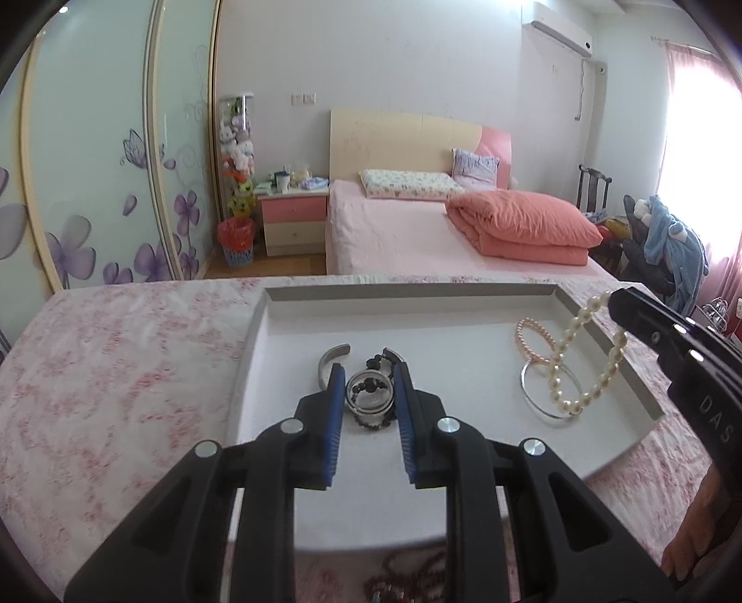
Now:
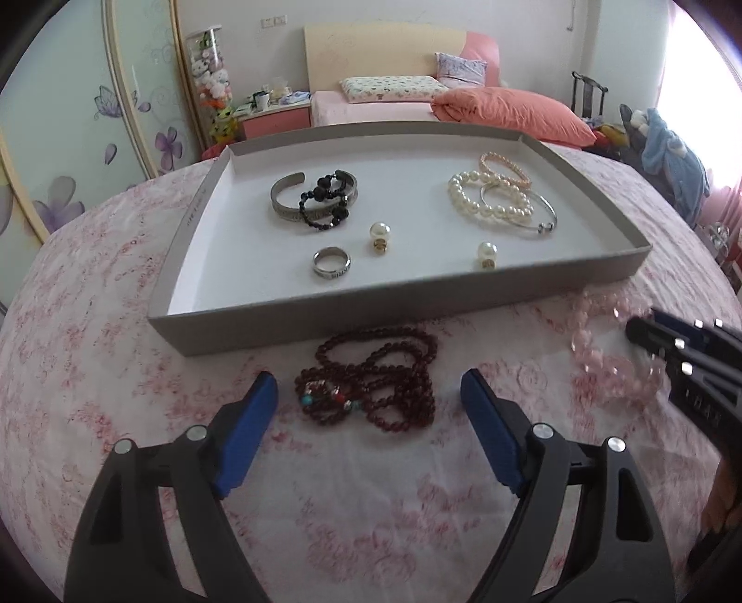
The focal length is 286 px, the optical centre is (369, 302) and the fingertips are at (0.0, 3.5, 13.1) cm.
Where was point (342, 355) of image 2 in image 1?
[402, 564]
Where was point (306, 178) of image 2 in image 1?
[351, 350]
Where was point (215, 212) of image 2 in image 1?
[255, 378]
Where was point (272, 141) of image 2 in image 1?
[313, 291]
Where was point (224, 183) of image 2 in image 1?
[261, 336]
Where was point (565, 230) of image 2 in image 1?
[590, 408]
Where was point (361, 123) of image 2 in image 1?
[405, 283]
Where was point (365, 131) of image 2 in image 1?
[407, 292]
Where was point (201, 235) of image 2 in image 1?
[246, 413]
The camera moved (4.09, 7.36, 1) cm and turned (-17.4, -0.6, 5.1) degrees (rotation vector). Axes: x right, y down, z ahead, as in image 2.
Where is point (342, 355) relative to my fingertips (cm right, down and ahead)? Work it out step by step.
Same point in image 1: (402, 564)
Lens distortion: too large to triangulate
Depth by eye ~ 12.8 cm
Right of the camera = (x - centre x) * depth / focal length = (342 - 369) * 12.8 / 286 = -1.2 cm
Down from the camera = (y - centre y) * depth / focal length = (355 - 302) * 12.8 / 286 = 2.4 cm
Offset = (right, down, depth) - fingertips = (-1.2, 2.4, 12.8) - (0.0, 3.5, 13.1) = (-1.2, -1.1, -0.3) cm
Between the fingers? maybe
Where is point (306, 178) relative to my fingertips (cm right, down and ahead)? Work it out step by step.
Same point in image 1: (351, 350)
Lens distortion: too large to triangulate
Depth by eye ~ 22.3 cm
Right of the camera ~ -5.4 cm
Down from the camera ~ -10.6 cm
Offset = (right, down, depth) - fingertips = (-5.4, -10.6, 22.3) - (0.0, 3.5, 13.1) = (-5.4, -14.1, 9.2) cm
Between the fingers? no
